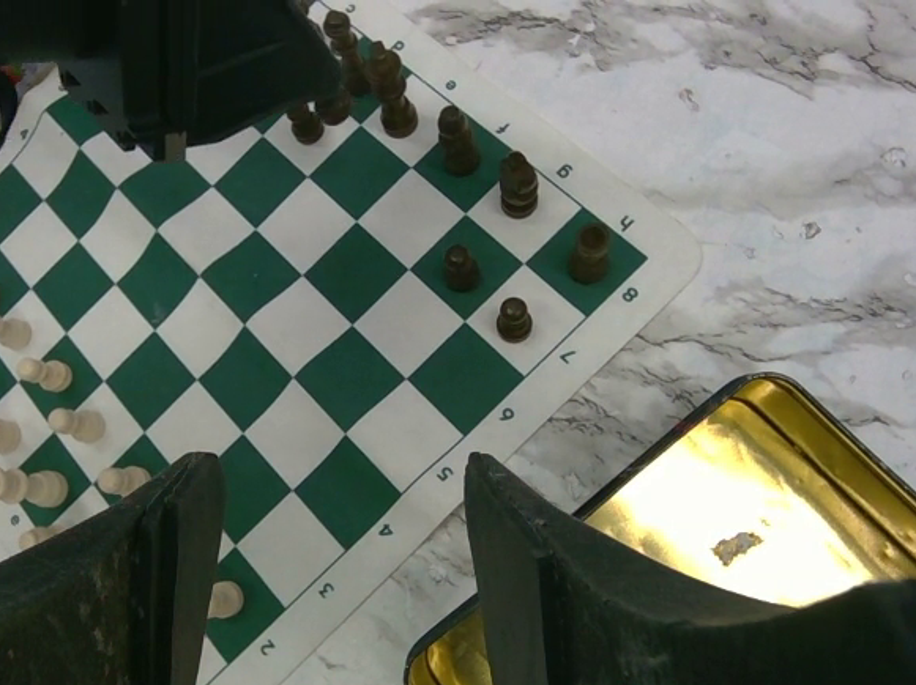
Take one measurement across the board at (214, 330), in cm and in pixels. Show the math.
True span ~ 33.1 cm
Endpoints: (4, 537), (475, 75)
Span in pixels = sqrt((475 - 4)**2 + (537 - 75)**2) = 660 px
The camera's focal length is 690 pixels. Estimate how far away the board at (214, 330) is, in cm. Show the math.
Depth = focal length * true span / span in pixels = 690 * 33.1 / 660 = 34.6 cm
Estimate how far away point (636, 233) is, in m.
0.299
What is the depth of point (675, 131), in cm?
30.5
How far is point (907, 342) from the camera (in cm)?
26.6
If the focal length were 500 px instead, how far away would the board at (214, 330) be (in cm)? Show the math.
Depth = focal length * true span / span in pixels = 500 * 33.1 / 660 = 25.1 cm
